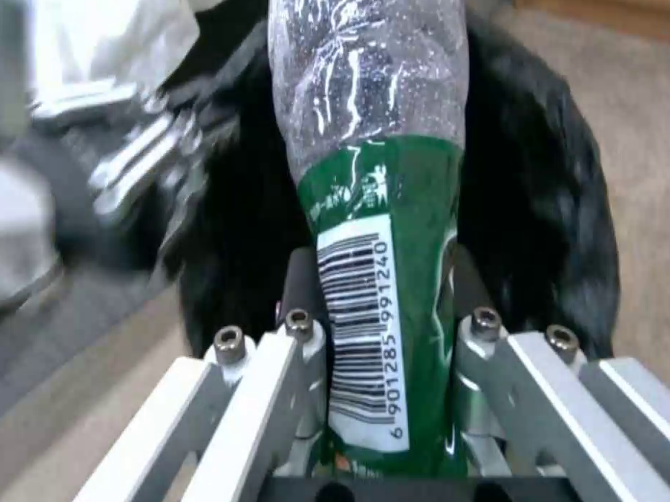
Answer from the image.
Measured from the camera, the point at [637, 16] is 69 cm away.
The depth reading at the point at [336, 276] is 9 cm.
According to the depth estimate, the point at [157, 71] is 46 cm from the camera.
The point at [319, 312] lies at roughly 10 cm from the camera.
